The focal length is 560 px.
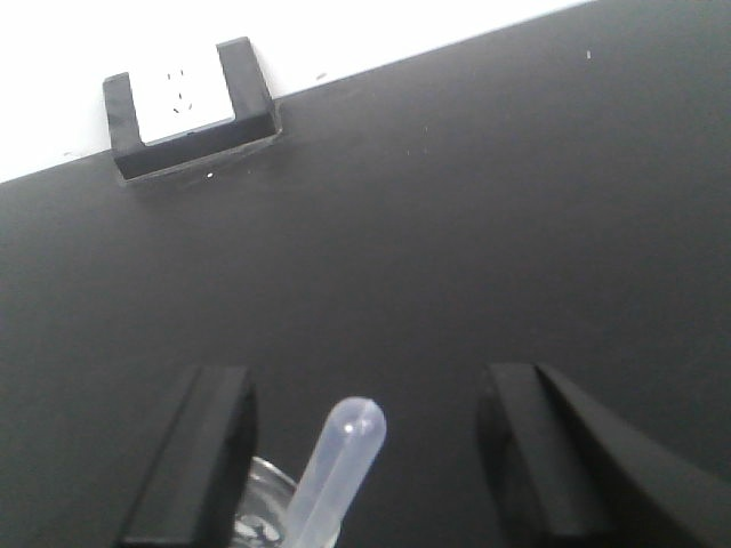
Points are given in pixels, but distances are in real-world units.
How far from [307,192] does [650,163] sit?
0.786ft

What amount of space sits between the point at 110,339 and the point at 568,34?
0.486 m

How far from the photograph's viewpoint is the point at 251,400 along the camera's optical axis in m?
0.108

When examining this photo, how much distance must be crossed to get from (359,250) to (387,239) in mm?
20

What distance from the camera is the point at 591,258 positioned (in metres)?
0.308

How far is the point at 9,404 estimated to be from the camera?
1.080 feet

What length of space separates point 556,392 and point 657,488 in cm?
2.9

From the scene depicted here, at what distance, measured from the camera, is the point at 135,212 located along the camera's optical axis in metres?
0.478

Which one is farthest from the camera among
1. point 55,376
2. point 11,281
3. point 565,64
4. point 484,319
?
point 565,64

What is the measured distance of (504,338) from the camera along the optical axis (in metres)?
0.278

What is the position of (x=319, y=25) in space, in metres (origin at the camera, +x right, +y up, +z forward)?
(-0.045, 0.232, 0.569)

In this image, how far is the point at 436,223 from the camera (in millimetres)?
367

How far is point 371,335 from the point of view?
0.304 metres

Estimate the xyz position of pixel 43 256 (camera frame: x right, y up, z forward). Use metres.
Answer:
(-0.258, 0.000, 0.458)

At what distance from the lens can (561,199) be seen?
35.5cm

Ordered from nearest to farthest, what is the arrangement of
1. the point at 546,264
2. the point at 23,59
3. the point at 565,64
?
the point at 546,264, the point at 565,64, the point at 23,59

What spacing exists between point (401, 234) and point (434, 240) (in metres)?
0.024

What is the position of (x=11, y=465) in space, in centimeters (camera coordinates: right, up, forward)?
(-18.2, -10.8, 29.2)

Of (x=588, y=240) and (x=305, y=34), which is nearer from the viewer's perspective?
(x=588, y=240)

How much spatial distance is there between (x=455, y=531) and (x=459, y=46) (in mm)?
508

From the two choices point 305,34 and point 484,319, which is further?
point 305,34

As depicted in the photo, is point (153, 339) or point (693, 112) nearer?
point (153, 339)

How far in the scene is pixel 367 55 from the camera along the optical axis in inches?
23.52
